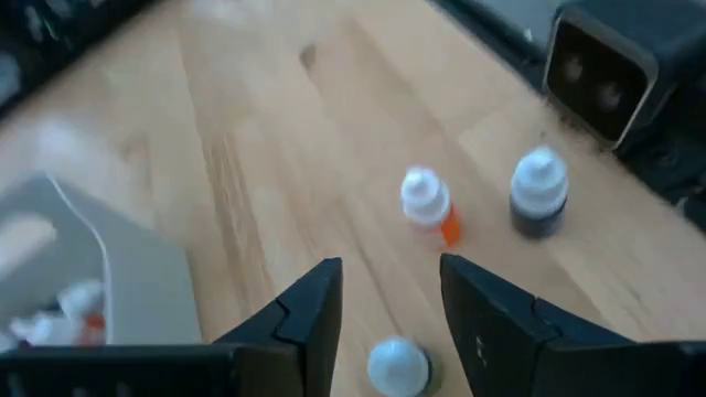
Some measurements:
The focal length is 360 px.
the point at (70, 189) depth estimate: 170 mm
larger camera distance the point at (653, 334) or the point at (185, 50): The point at (185, 50)
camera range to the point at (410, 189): 127 mm
